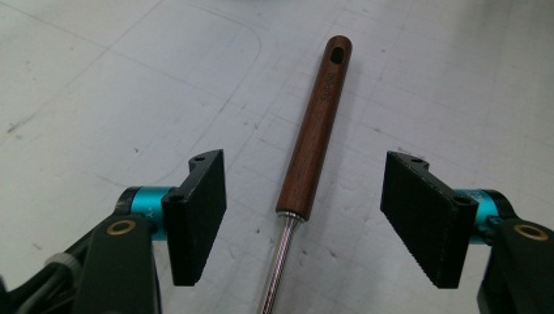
For a loop over y counting down from height-1 in top-left-origin pixel coordinates, which is reached first, the handle or the shaft? Format: JSON -> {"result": "the shaft"}
Calling sorted(objects, key=lambda o: o.y) on pixel coordinates with y pointing down, which is last, the shaft or the handle? Format: JSON -> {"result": "the shaft"}
